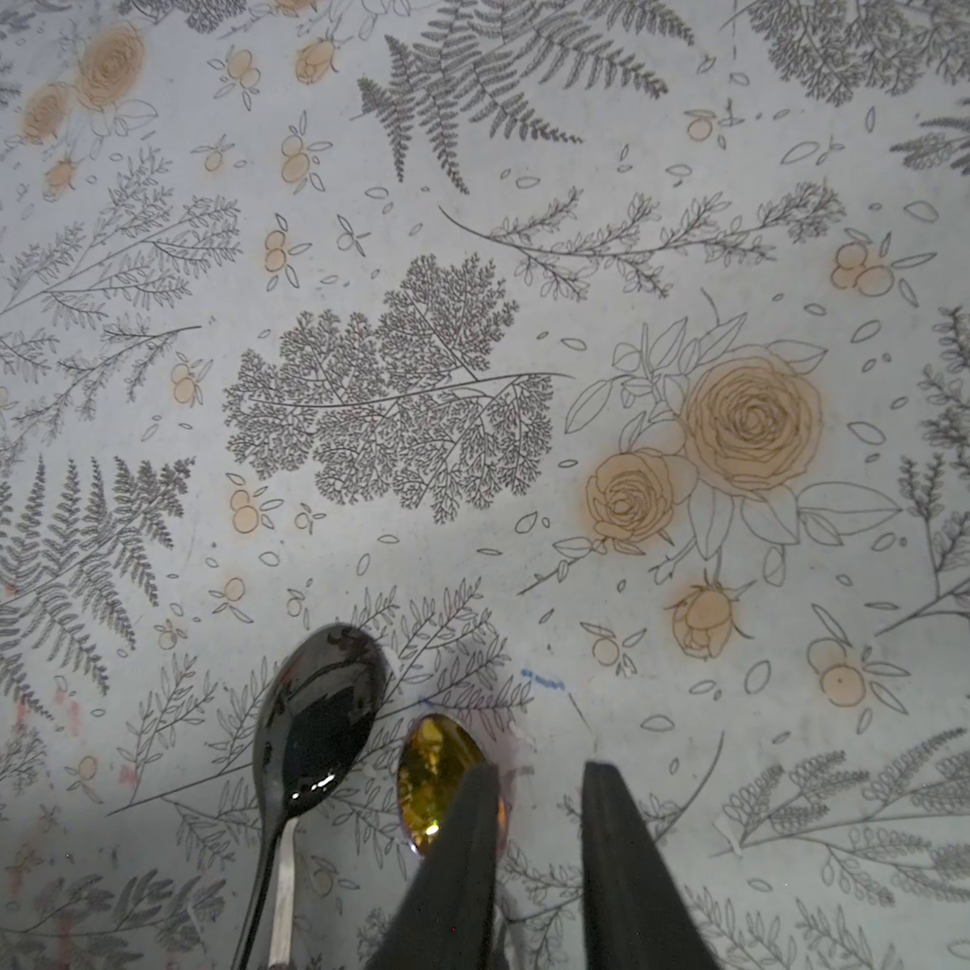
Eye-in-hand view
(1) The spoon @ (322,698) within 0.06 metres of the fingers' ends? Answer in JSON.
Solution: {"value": false}
